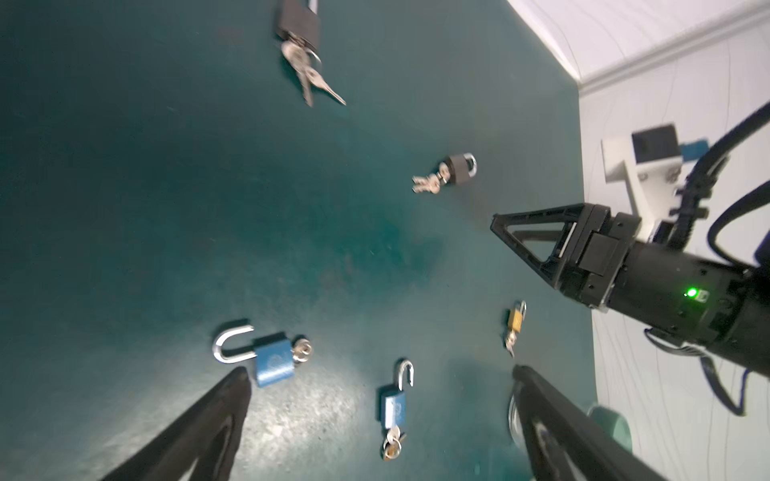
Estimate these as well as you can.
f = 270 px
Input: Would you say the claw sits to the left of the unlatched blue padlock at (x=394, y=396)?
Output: Yes
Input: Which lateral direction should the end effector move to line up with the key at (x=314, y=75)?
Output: Left
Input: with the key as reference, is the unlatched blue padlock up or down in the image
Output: Down
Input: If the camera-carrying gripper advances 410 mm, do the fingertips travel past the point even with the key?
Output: Yes
